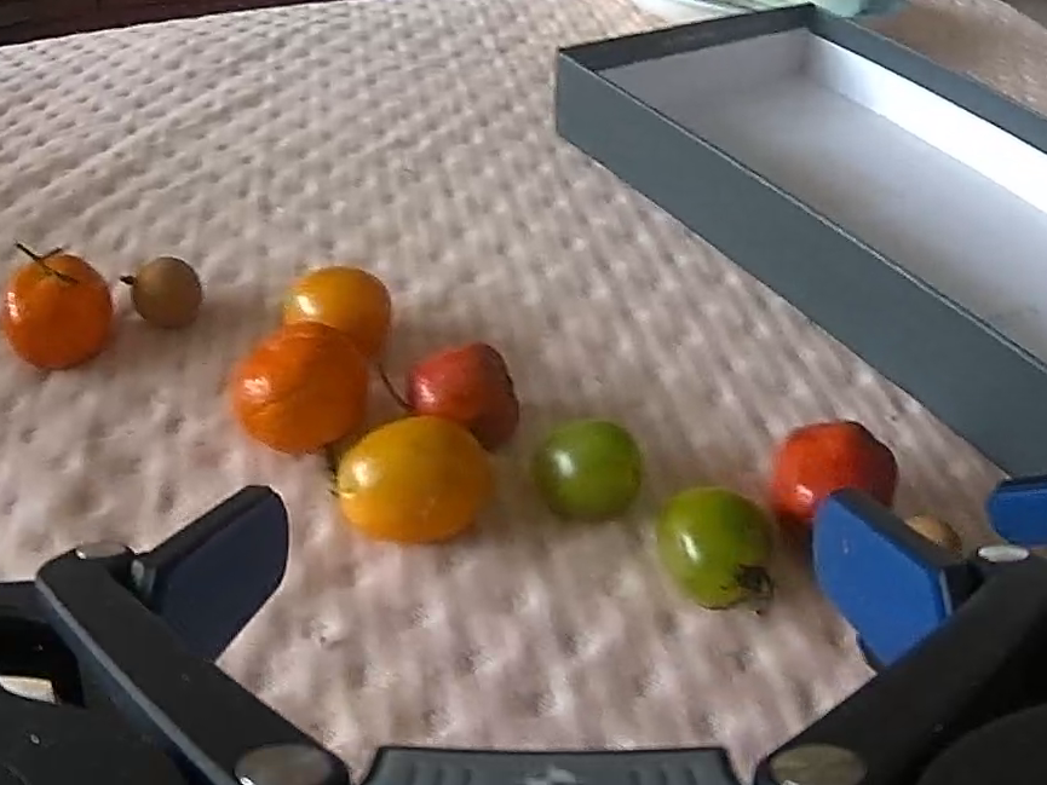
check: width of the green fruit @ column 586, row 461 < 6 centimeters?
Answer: Yes.
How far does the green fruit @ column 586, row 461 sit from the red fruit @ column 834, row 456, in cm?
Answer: 6.3 centimeters.
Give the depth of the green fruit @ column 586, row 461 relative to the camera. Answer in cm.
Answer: 22.8 centimeters.
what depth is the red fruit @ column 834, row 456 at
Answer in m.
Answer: 0.219 meters.
